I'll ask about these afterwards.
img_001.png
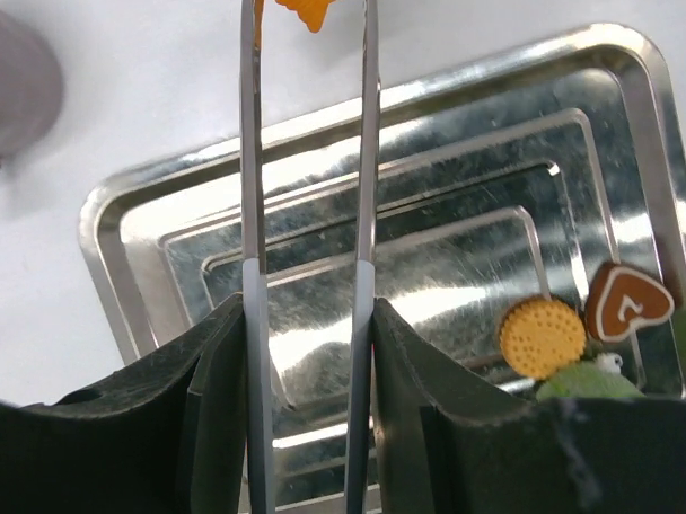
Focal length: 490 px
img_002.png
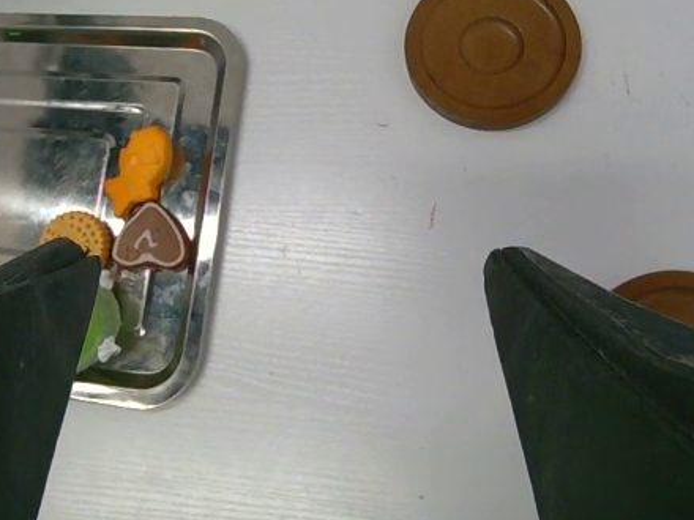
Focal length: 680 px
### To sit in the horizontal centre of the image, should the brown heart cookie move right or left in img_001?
Left

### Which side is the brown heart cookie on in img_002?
Left

